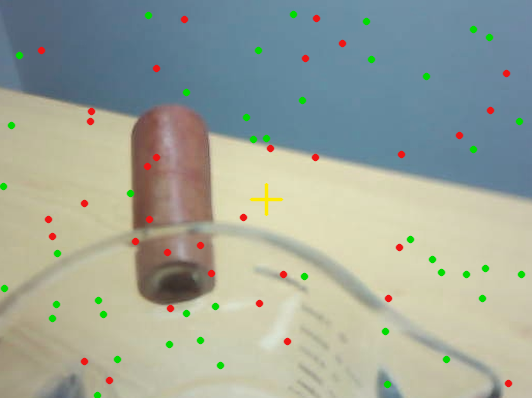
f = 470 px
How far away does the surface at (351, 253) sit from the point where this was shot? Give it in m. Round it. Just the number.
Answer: 0.42
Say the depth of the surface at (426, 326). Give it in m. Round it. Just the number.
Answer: 0.35
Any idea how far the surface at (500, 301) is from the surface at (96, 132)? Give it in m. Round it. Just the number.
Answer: 0.52
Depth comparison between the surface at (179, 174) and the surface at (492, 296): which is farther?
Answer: surface at (492, 296)
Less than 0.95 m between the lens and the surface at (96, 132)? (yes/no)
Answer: yes
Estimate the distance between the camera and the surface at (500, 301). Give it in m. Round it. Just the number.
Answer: 0.37
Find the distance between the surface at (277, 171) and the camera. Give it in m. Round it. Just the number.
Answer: 0.55
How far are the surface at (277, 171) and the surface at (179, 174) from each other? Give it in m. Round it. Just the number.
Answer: 0.45
